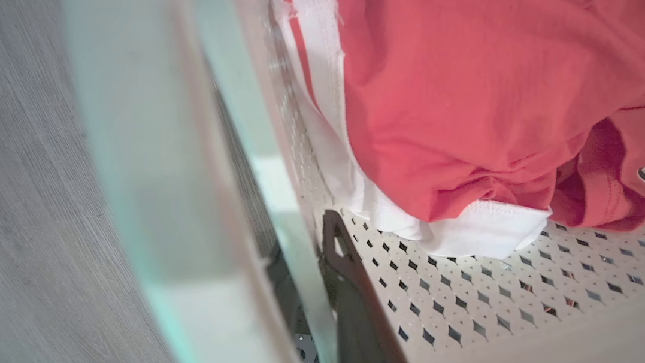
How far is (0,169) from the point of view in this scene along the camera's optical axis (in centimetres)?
36.5

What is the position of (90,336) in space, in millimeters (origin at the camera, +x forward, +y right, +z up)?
(455, -373, -251)

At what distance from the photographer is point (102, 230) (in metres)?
0.41

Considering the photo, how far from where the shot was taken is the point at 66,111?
358 millimetres

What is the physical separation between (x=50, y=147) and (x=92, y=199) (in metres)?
0.08

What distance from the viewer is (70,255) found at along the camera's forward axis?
0.41m

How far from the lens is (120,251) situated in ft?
1.38

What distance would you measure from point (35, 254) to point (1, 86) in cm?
23.3

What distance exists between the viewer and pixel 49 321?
43.9cm

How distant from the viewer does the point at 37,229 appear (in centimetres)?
39.5

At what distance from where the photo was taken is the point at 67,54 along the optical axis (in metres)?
0.34

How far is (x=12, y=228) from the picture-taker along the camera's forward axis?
1.277ft

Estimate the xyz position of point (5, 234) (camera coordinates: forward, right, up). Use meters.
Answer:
(0.390, -0.445, -0.074)

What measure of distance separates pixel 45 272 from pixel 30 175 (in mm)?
149

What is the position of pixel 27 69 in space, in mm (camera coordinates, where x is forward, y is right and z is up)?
(337, -357, 136)
